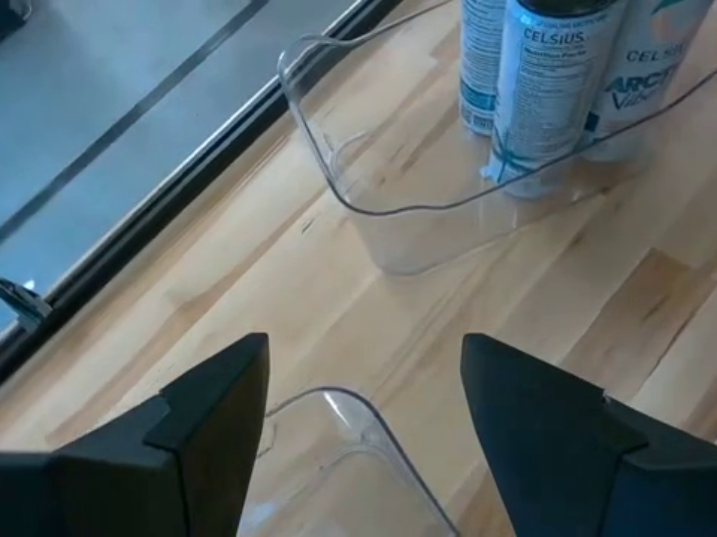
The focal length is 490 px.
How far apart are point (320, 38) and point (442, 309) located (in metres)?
0.301

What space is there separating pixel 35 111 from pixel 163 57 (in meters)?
0.615

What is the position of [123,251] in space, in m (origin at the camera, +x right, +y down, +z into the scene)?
(-0.206, -0.015, 0.411)

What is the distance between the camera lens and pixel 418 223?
0.383 m

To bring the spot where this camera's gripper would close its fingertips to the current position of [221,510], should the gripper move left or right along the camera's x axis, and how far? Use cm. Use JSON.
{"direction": "left", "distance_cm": 2.4}

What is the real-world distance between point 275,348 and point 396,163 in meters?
0.183

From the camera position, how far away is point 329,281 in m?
0.374

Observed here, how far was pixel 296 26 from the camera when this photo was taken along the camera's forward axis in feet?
6.222

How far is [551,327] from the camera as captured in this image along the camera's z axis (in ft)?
1.085

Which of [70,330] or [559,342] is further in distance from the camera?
[70,330]

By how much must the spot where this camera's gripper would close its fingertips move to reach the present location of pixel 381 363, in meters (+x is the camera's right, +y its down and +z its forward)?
(0.012, 0.046, 0.230)

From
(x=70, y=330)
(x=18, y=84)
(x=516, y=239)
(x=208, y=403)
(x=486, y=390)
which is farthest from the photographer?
(x=18, y=84)

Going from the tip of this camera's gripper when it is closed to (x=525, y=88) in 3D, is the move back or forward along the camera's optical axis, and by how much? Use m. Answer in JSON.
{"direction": "forward", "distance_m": 0.173}

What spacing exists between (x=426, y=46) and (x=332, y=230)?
209 mm

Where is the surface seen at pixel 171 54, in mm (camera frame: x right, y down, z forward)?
(-788, -901, 1983)

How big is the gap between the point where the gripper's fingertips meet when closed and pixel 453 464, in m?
0.228

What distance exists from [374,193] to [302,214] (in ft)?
0.204

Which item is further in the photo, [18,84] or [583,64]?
[18,84]

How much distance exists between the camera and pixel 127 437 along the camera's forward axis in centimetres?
5.8

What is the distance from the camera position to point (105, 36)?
2129 mm

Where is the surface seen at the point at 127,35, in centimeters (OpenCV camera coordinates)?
(-103.4, -104.7, 209.7)

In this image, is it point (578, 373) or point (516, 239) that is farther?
point (516, 239)

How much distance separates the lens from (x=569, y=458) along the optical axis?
0.070 meters

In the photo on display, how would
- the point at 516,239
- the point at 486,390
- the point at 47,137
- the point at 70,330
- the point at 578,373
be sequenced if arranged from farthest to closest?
the point at 47,137 → the point at 70,330 → the point at 516,239 → the point at 578,373 → the point at 486,390

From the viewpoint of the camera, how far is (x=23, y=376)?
1.273 ft

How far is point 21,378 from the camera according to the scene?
0.387 meters

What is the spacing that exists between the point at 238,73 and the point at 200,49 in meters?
0.259
